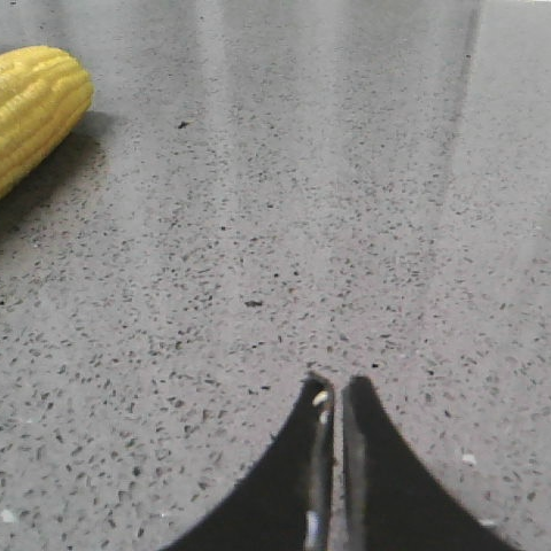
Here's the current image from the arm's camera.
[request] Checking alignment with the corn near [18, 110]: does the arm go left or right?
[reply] Looks like left.
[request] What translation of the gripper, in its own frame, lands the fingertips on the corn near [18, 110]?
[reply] The gripper should go 13.1 centimeters to the left, 4.8 centimeters up and 14.6 centimeters forward.
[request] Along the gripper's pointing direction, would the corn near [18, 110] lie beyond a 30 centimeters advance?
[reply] no
